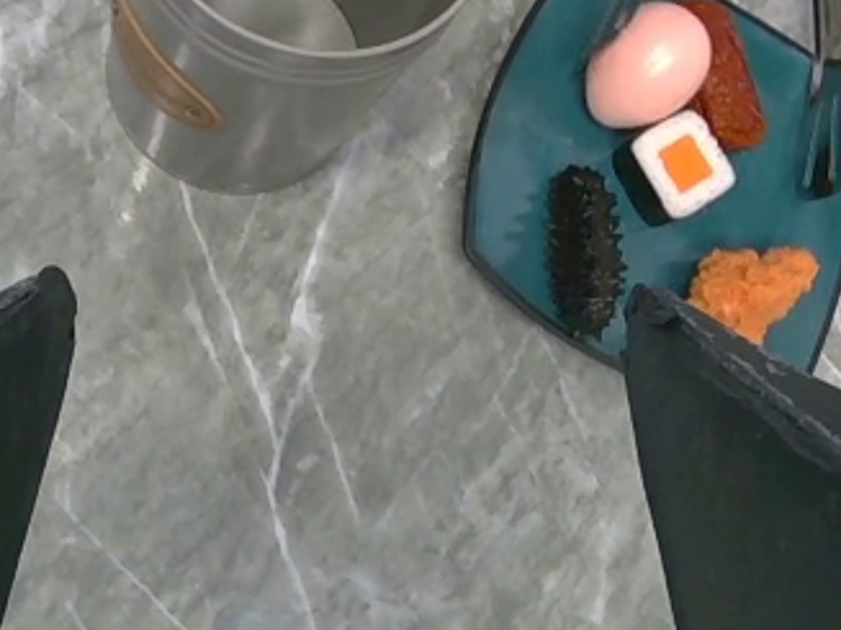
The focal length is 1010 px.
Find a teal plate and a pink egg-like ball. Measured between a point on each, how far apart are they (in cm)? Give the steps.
Teal plate: pixel (538, 129), depth ≈ 43.8 cm
Pink egg-like ball: pixel (649, 70), depth ≈ 42.7 cm
Offset in the image plane ≈ 5.2 cm
Depth offset = 43.8 - 42.7 = 1.1 cm
Total distance = √(offset in the image plane² + depth offset²) = √(5.2² + 1.1²) = 5.3 cm
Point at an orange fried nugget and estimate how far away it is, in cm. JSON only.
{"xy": [744, 289], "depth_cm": 42.6}
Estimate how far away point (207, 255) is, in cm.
40.0
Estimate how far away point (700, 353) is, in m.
0.11
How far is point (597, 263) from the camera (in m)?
0.41
